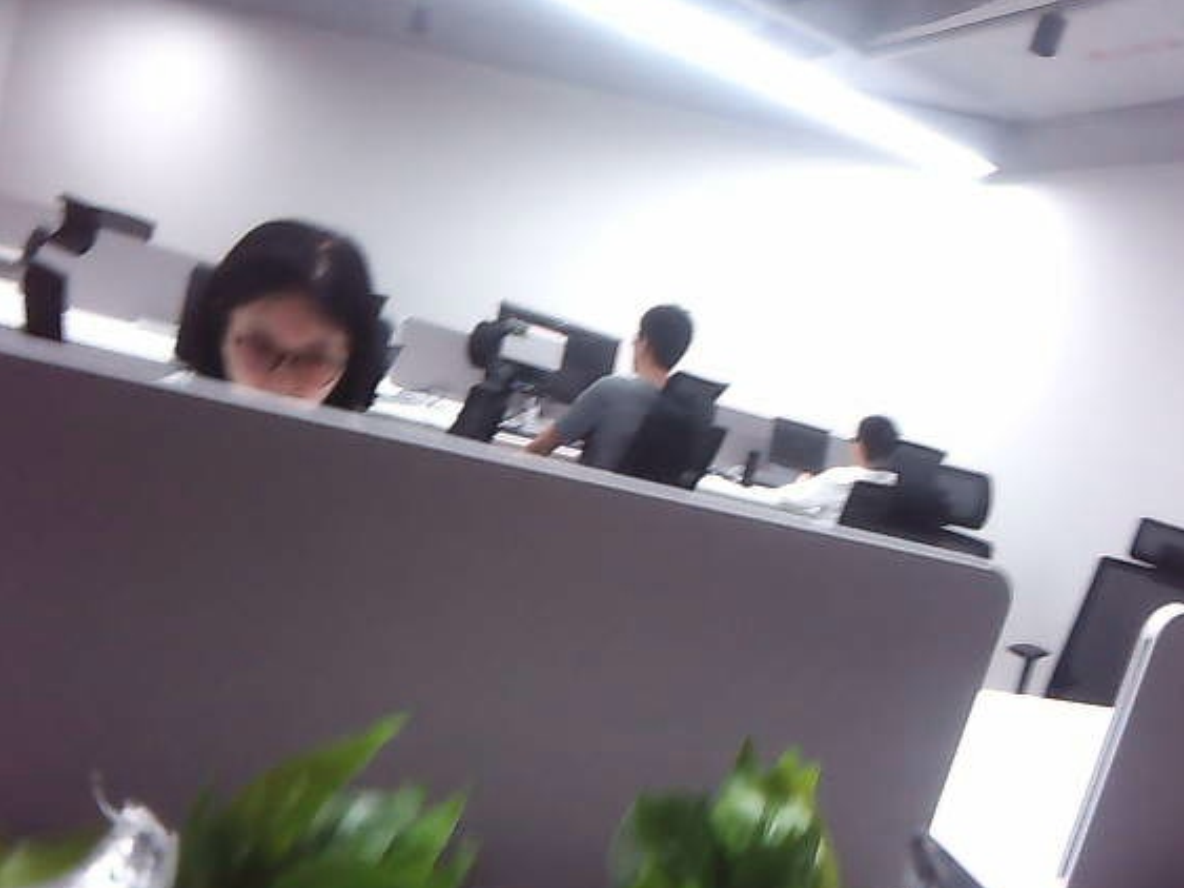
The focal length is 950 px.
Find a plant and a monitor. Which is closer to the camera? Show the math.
Plant: at (730, 880), depth: about 37.9 cm
Monitor: at (800, 445), depth: about 447.1 cm
Depths: 37.9 < 447.1
Answer: plant
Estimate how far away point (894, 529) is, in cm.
245.6
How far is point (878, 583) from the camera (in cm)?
75.2
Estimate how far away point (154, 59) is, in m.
4.983
